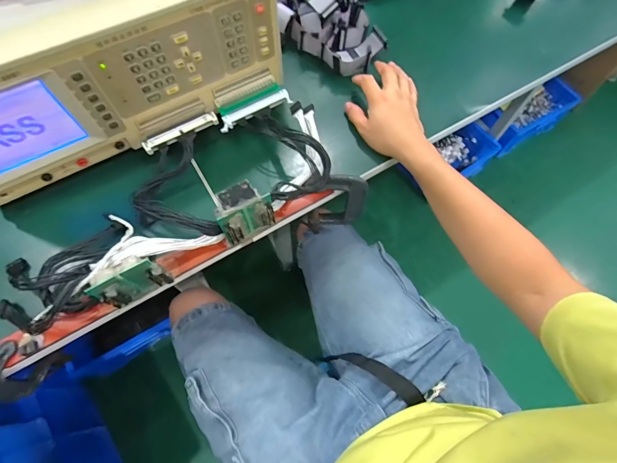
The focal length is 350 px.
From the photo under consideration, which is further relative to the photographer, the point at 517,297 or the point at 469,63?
the point at 469,63

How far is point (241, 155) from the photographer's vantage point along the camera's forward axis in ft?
1.637

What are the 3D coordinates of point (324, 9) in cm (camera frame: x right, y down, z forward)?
(2.6, -36.3, 55.0)

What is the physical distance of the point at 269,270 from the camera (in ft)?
4.051

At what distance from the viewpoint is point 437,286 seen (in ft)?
4.156

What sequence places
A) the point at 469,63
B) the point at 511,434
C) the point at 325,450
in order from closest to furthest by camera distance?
the point at 511,434, the point at 325,450, the point at 469,63

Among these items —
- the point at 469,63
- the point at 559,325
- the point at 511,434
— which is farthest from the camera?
the point at 469,63

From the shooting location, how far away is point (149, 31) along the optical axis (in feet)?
1.183

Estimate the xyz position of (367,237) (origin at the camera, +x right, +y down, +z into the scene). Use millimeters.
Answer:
(228, 20, 1325)

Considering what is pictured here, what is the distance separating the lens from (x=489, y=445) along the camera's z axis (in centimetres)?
29.3

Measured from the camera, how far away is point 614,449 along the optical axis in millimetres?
231

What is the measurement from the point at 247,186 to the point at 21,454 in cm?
69.0

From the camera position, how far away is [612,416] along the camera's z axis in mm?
256

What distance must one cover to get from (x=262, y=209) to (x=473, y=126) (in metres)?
1.166

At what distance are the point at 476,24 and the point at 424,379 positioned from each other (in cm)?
71.5

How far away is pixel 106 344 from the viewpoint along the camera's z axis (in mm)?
1042

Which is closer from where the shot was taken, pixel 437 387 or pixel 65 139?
pixel 65 139

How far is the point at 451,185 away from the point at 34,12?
49.7 cm

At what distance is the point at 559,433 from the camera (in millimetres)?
268

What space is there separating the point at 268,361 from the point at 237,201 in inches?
11.95

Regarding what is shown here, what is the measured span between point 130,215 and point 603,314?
1.735ft

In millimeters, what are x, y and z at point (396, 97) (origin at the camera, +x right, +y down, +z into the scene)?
(125, -189, 476)

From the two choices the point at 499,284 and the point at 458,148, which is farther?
the point at 458,148
